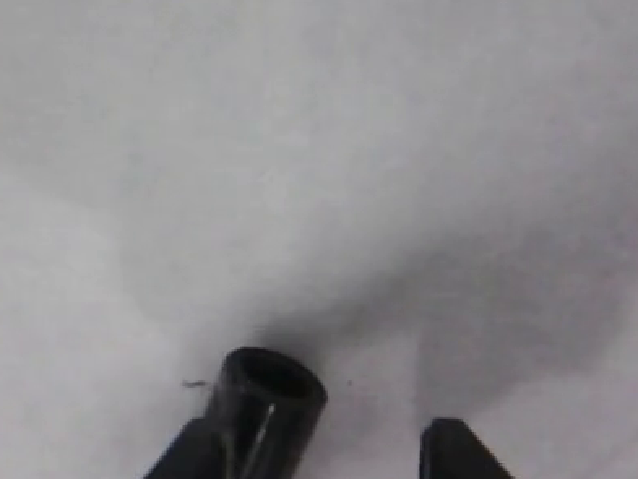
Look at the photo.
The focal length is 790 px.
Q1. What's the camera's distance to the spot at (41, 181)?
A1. 13.5 cm

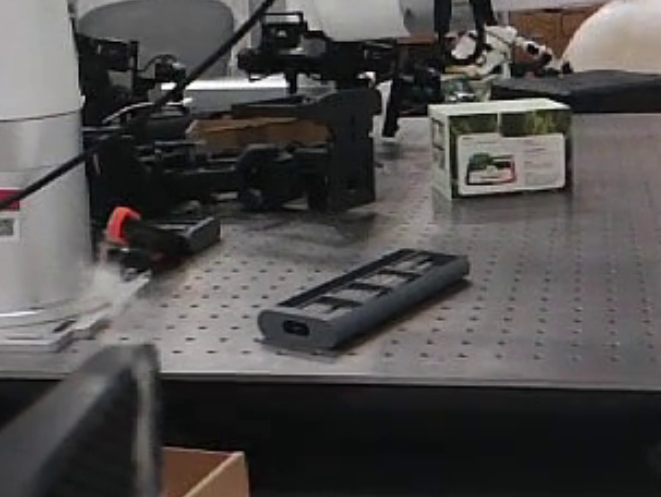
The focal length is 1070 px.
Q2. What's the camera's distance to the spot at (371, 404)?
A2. 68.1 cm

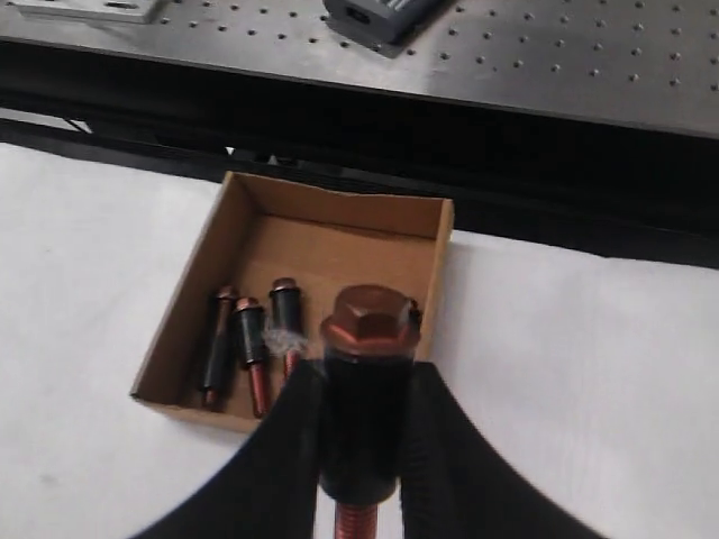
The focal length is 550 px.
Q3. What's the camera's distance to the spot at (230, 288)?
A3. 35.9 cm

